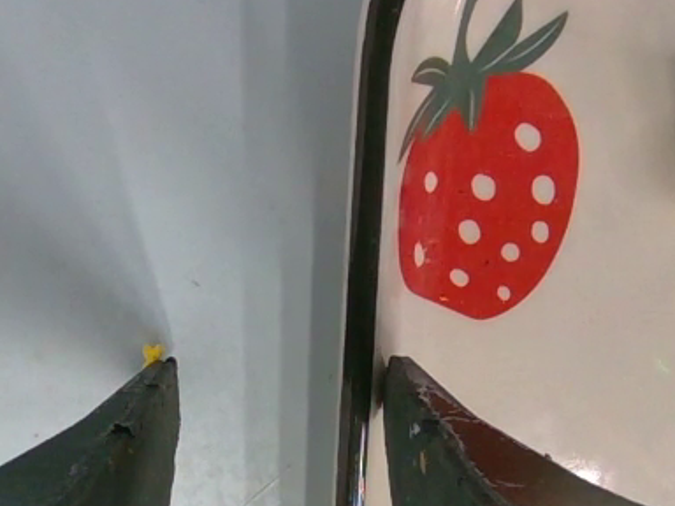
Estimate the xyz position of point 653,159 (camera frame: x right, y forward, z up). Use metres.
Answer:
(0.064, 0.161, 0.019)

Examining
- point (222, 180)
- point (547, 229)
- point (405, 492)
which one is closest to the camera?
point (405, 492)

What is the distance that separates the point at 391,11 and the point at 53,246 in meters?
0.07

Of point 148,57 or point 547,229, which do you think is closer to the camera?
point 148,57

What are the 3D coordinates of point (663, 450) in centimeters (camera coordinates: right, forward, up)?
(8.3, 19.8, -5.1)

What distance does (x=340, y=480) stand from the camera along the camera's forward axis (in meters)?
0.17

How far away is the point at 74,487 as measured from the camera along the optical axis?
0.08 metres

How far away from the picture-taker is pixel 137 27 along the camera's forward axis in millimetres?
124

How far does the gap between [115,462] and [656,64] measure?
4.93 inches

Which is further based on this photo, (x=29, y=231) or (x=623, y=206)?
(x=623, y=206)

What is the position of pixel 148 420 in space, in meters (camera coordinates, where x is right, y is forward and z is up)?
(-0.030, 0.116, -0.026)

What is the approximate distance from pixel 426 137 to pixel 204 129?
4.0 centimetres

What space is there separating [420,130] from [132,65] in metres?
0.05

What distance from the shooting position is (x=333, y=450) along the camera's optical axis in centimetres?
17.0

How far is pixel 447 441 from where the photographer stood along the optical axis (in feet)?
0.33

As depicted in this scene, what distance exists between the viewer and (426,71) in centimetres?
13.4

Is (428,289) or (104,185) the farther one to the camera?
(428,289)

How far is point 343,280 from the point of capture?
6.05 inches

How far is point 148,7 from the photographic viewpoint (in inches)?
4.85

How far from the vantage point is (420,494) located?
0.10 m

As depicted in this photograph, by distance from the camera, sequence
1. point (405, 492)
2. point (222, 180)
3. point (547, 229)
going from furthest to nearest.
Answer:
point (547, 229), point (222, 180), point (405, 492)

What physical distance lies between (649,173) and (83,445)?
0.410 ft
